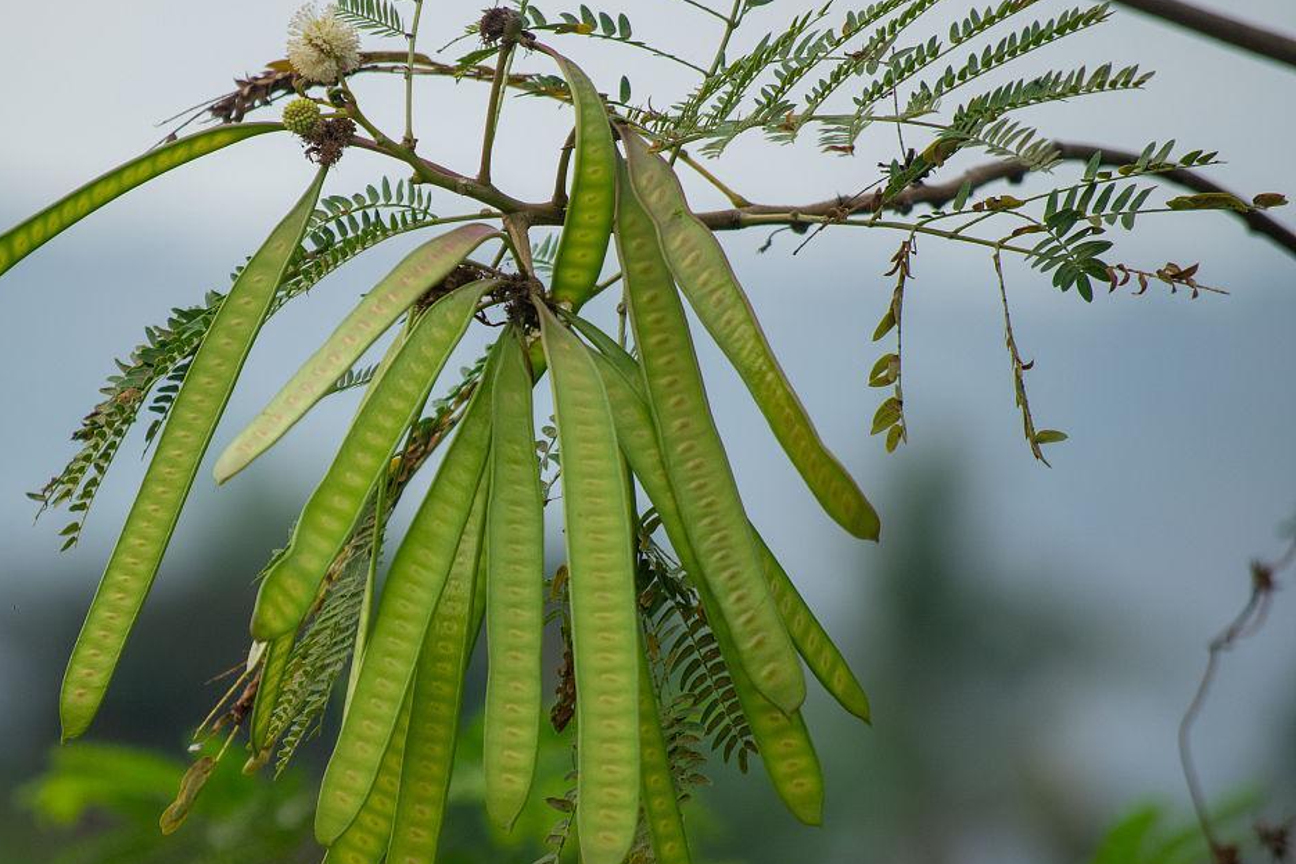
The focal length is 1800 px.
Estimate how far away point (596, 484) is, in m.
0.433
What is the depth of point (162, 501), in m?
0.451
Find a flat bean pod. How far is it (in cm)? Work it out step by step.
Location: (175, 470)
Edge pixels: (60, 734), (320, 169)
Apparent size = √((320 − 60)² + (734 − 169)²) = 622 px
Physical size ≈ 15.6 cm
Distance = focal length × physical size ÷ apparent size = 1800 × 15.6 ÷ 622 = 45.1 cm
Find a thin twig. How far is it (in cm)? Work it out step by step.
Location: (492, 111)
Edge pixels: (481, 182), (506, 42)
Apparent size = √((506 − 481)² + (182 − 42)²) = 142 px
Physical size ≈ 3.9 cm
Distance = focal length × physical size ÷ apparent size = 1800 × 3.9 ÷ 142 = 49.4 cm
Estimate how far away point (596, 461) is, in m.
0.436
